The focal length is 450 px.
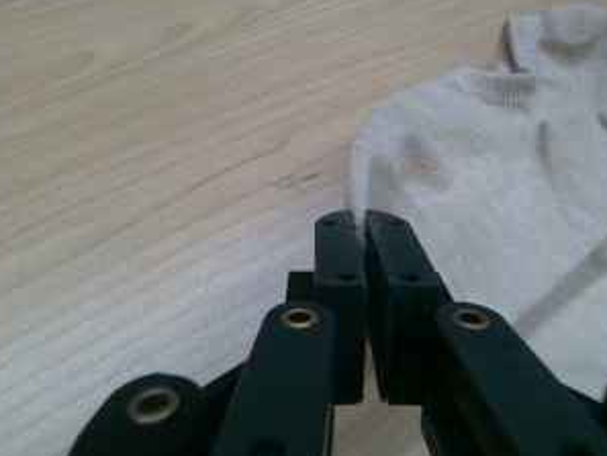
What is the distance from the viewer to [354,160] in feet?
0.458

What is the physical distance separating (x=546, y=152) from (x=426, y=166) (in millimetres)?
49

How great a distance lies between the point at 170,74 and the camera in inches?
7.86

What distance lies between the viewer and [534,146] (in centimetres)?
16.8

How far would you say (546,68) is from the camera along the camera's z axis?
17.9cm

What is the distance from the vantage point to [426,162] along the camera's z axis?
159 mm

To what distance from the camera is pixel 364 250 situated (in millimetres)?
111

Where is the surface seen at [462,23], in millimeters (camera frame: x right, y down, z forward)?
(88, -113, 240)

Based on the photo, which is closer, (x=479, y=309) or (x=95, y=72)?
(x=479, y=309)

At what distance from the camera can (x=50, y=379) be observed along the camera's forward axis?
0.126 metres

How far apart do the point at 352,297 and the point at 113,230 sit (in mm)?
105

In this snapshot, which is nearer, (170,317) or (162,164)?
(170,317)

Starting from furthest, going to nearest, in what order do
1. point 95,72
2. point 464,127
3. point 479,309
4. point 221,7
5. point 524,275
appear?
1. point 221,7
2. point 95,72
3. point 464,127
4. point 524,275
5. point 479,309

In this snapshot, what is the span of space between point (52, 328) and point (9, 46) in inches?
5.74

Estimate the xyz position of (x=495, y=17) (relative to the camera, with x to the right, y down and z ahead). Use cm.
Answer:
(10.9, -11.9, 24.6)

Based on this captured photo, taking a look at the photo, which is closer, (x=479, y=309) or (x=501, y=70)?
(x=479, y=309)

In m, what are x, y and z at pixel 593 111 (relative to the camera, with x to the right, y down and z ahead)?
(0.115, -0.046, 0.171)

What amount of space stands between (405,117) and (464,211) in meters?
0.041

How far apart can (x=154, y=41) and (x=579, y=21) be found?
188 mm

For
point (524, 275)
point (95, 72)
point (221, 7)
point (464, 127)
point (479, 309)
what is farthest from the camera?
point (221, 7)

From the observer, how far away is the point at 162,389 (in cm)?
6.2

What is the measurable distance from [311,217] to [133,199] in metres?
0.064

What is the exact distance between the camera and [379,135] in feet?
0.496
